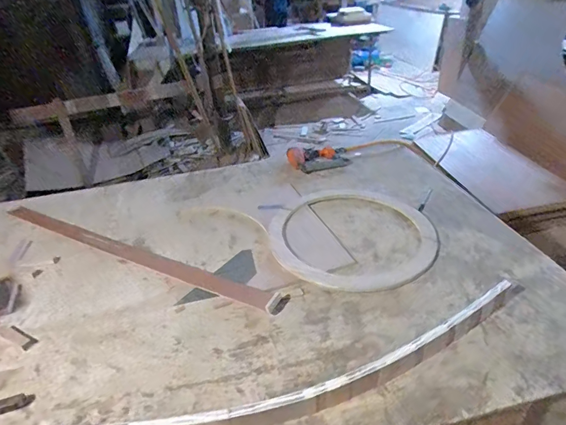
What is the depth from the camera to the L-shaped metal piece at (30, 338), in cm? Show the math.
Edge pixels: (10, 326), (37, 342)
Real size parallel to the image plane ~ 7.6 cm
Size in pixels = sqrt((37 - 10)**2 + (342 - 326)**2) = 31 px
Focal length ~ 370 px
Distance from the camera = focal length * real size / size in pixels = 370 * 7.6 / 31 = 90.7 cm
